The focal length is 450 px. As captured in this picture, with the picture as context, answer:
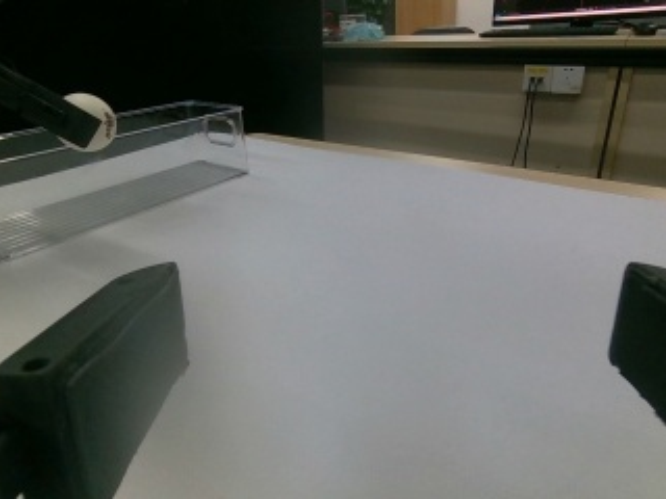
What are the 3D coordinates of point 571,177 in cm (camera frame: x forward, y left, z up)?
(48.6, -26.3, 8.0)

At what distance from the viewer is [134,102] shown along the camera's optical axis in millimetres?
979

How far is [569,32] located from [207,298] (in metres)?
1.562

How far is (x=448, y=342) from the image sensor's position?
0.236 meters

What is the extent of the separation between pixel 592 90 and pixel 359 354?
4.765 feet

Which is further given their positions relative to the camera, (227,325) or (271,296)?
(271,296)

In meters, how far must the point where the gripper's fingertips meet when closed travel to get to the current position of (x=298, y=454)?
0.108

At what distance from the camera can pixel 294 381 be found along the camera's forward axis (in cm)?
22.0

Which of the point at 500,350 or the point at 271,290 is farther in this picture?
the point at 271,290

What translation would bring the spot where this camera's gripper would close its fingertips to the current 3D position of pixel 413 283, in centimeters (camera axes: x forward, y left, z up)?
(17.8, -3.7, -1.6)

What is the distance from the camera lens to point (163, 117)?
505 mm

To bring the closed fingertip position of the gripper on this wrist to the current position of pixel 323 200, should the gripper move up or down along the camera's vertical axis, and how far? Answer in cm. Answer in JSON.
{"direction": "up", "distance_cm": 5.3}

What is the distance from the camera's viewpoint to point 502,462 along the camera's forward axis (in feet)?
0.561

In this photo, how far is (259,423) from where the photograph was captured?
199mm

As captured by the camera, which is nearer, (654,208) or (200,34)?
(654,208)

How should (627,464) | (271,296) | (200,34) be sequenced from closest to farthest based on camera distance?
(627,464), (271,296), (200,34)

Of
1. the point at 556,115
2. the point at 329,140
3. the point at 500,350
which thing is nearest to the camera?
the point at 500,350

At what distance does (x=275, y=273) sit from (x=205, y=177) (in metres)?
0.211

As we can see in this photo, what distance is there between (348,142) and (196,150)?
1522mm

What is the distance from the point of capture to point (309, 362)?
0.759 ft

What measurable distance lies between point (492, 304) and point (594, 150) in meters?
1.392

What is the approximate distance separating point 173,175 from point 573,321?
0.372 meters

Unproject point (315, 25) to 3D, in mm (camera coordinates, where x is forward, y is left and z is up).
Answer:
(1316, 51, 652)

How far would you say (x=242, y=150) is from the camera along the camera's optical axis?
19.89 inches

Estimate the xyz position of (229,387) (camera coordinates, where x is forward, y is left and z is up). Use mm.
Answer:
(220, 49, -67)

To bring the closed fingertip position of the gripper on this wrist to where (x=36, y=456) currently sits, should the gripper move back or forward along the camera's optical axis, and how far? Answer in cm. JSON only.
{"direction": "back", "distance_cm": 5.3}

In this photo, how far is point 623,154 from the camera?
53.15 inches
